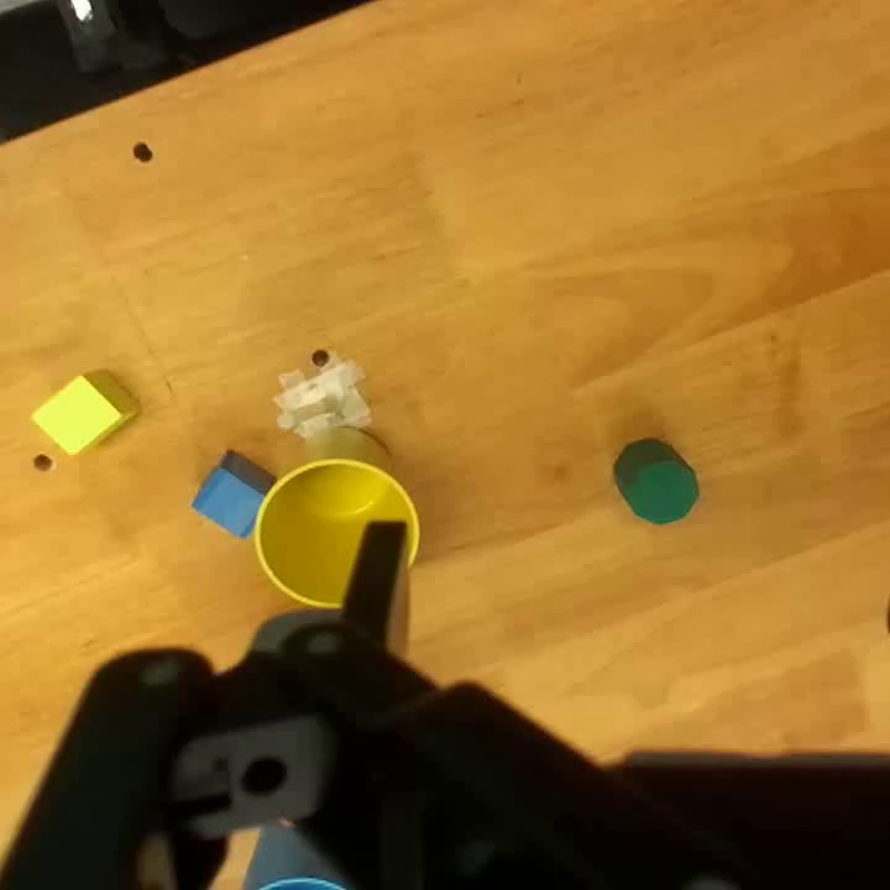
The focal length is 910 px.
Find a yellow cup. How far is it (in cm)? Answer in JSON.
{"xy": [313, 539], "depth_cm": 48.7}
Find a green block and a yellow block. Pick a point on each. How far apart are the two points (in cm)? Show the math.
Green block: pixel (656, 482), depth: about 49.0 cm
Yellow block: pixel (82, 413), depth: about 45.4 cm
Offset in the image plane: about 29.7 cm
Depth offset = 49.0 - 45.4 = 3.6 cm
Distance = sqrt(offset in the image plane^2 + depth offset^2) = sqrt(29.7^2 + 3.6^2) = 29.9 cm
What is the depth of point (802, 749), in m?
0.612
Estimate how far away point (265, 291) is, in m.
0.472
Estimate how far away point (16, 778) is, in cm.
55.1
